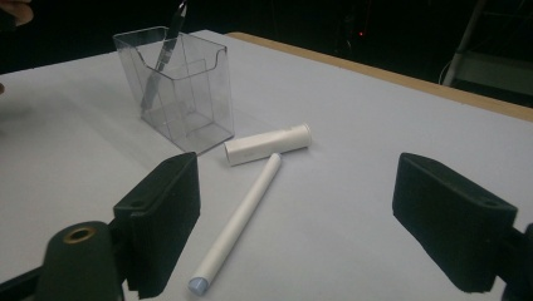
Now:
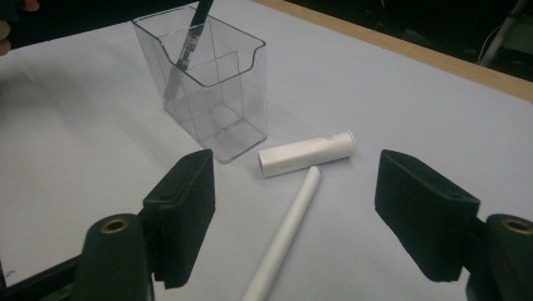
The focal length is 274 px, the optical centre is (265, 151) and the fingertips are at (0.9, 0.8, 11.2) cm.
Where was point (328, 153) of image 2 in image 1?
[287, 142]
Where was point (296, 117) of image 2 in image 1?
[261, 120]
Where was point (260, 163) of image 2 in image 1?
[226, 152]
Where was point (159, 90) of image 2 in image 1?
[136, 100]
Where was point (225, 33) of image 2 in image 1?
[194, 45]
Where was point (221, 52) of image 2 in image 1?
[191, 59]
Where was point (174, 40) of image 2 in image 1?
[149, 51]
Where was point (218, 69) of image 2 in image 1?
[188, 72]
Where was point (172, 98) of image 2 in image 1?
[149, 106]
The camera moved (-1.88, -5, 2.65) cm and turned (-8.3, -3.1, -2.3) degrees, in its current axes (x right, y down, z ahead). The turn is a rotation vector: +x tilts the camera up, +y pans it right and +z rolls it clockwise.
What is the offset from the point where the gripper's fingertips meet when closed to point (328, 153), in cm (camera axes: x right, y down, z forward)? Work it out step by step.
In image 1: (287, 142)
Lens distortion: small
With the camera's turn undone = (287, 142) rotated by (8.3, 3.1, 2.3) degrees = (304, 103)
Parallax in y = 103 - 153 = -50 px
Pixels from centre = 103 - 151 = -48 px
Depth = (focal length * move down - pixels from centre * move ahead) / parallax = (274 * (-5) - (-48) * 2.65) / (-50) = (-1370 - (-127.2)) / (-50) = -1242.8 / (-50) = 24.9 cm
Right of the camera = (x - centre x) * depth / focal length = (328 - 265) * 24.9 / 274 = 5.7 cm
Down from the camera = (y - centre y) * depth / focal length = (153 - 151) * 24.9 / 274 = 0.2 cm
Offset = (right, down, depth) - fingertips = (5.7, 0.2, 24.9) - (0.9, 0.8, 11.2) = (4.8, -0.6, 13.7) cm
Between the fingers? no
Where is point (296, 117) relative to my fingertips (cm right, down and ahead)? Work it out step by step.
In image 1: (261, 120)
Lens distortion: small
With the camera's turn undone = (261, 120) rotated by (8.3, 3.1, 2.3) degrees = (278, 79)
Parallax in y = 79 - 117 = -38 px
Pixels from centre = 79 - 151 = -72 px
Depth = (focal length * move down - pixels from centre * move ahead) / parallax = (274 * (-5) - (-72) * 2.65) / (-38) = (-1370 - (-190.8)) / (-38) = -1179.2 / (-38) = 31.0 cm
Right of the camera = (x - centre x) * depth / focal length = (296 - 265) * 31.0 / 274 = 3.5 cm
Down from the camera = (y - centre y) * depth / focal length = (117 - 151) * 31.0 / 274 = -3.8 cm
Offset = (right, down, depth) - fingertips = (3.5, -3.8, 31.0) - (0.9, 0.8, 11.2) = (2.6, -4.6, 19.8) cm
Between the fingers? no
